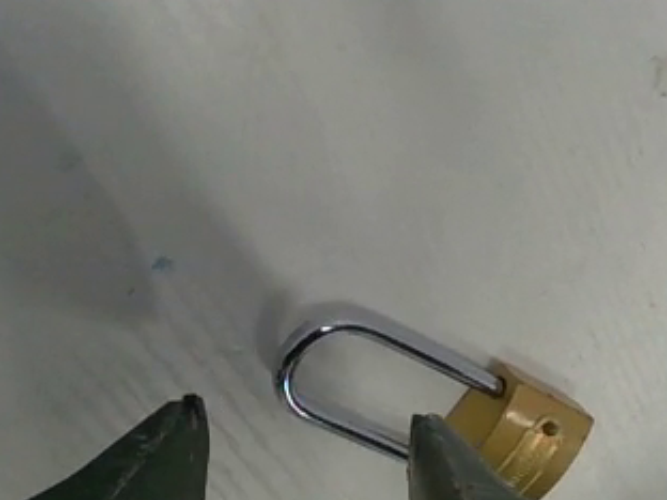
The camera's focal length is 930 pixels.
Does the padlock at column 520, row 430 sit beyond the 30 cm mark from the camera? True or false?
false
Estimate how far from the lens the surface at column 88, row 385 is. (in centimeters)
16.0
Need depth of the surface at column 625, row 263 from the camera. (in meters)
0.193
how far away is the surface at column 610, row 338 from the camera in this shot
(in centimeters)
20.1
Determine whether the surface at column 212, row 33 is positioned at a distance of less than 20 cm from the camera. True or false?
true
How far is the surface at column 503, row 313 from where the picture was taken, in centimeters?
18.7
